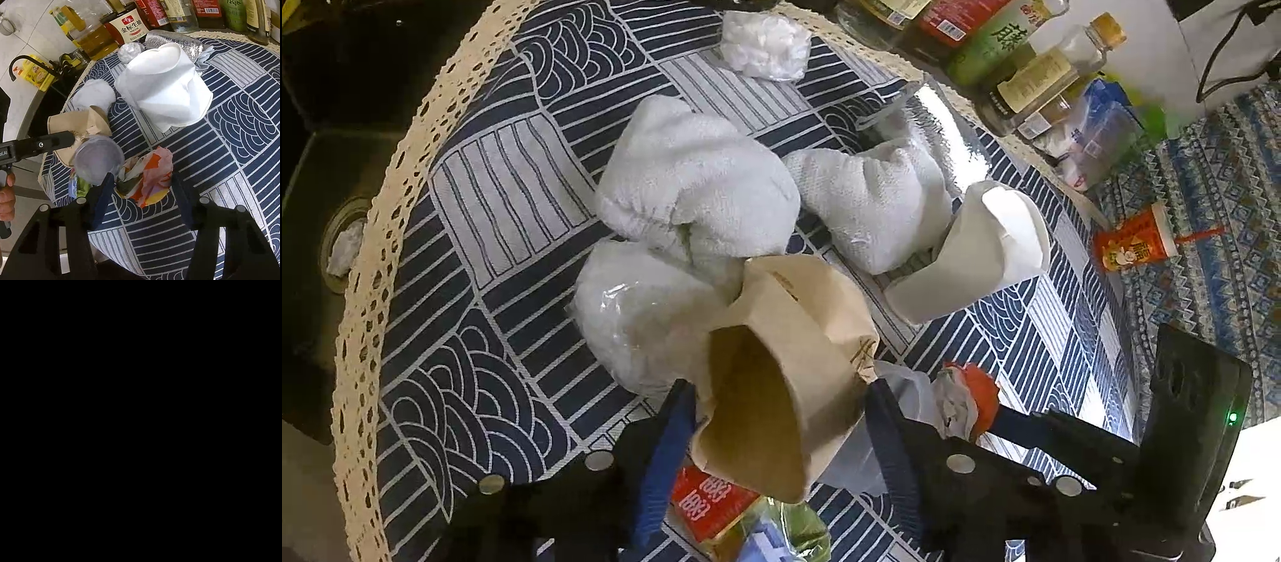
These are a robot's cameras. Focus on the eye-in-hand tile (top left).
the crumpled orange-and-white wrapper at [152, 174] observed depth (millimetres) ... 103
the crumpled orange-and-white wrapper at [152, 174] distance from the point at [55, 58] (millimetres) ... 816
the point at [192, 201]/the translucent plastic lid at [98, 159] closer to camera ... point at [192, 201]
true distance the point at [169, 240] to the translucent plastic lid at [98, 159] (millimetres) ... 120
camera-to-point at [79, 173] distance (millimetres) ... 137
lens-to-point at [55, 58] distance (millimetres) ... 530
